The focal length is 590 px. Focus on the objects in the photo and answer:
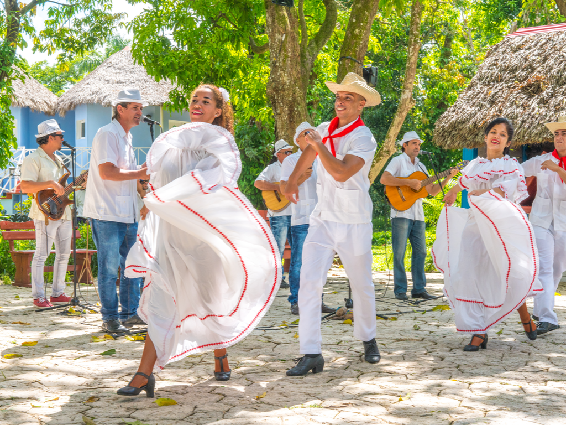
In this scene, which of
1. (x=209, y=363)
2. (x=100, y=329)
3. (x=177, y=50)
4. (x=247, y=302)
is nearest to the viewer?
(x=247, y=302)

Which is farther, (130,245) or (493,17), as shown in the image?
(493,17)

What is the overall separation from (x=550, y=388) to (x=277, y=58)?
6.43 meters

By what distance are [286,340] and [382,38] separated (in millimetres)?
15081

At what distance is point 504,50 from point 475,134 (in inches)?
84.6

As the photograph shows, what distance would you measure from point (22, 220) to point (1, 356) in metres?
6.74

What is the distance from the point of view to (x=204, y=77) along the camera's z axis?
1130 cm

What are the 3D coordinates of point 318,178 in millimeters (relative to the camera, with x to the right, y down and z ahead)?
(281, -272, 4738)

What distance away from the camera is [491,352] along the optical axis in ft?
16.6

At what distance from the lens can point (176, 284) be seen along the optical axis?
3.85 meters

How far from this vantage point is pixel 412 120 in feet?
65.3

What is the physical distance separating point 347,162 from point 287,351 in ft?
5.85

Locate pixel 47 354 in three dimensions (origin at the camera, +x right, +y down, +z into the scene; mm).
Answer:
(-1948, 1179, 4898)

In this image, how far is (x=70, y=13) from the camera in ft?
47.5

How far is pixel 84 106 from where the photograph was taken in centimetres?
2422

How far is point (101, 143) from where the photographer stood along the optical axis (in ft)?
17.9

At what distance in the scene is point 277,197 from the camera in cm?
803

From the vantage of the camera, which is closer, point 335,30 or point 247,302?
point 247,302

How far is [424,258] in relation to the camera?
8.31 metres

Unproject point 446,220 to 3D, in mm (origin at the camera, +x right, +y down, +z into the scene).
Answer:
(1583, 78, 5730)

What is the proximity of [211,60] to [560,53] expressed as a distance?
619 centimetres

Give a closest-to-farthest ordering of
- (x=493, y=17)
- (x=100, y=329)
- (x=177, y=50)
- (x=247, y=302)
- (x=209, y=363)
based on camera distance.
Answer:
1. (x=247, y=302)
2. (x=209, y=363)
3. (x=100, y=329)
4. (x=177, y=50)
5. (x=493, y=17)
